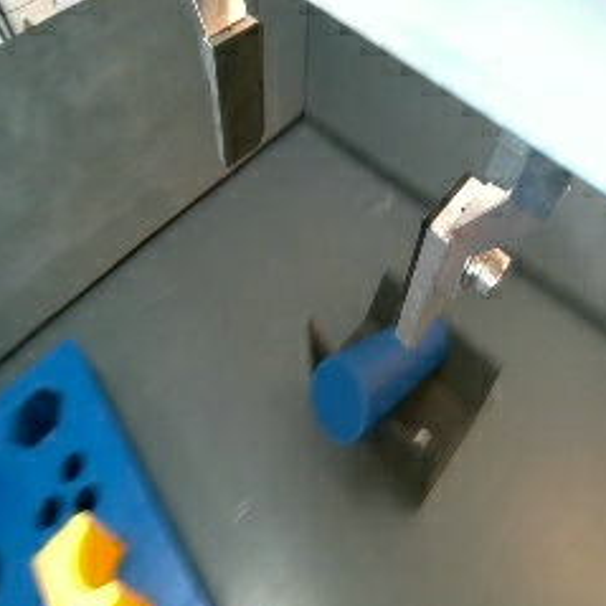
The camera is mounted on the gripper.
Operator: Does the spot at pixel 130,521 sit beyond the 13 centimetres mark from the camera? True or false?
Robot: true
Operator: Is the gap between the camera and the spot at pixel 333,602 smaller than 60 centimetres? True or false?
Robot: true
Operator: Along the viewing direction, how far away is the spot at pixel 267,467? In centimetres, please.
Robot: 33.9 centimetres
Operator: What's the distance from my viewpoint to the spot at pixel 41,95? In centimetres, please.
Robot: 42.1 centimetres
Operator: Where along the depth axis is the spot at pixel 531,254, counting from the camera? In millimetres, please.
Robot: 410 millimetres
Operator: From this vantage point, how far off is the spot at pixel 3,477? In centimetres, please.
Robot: 29.6 centimetres
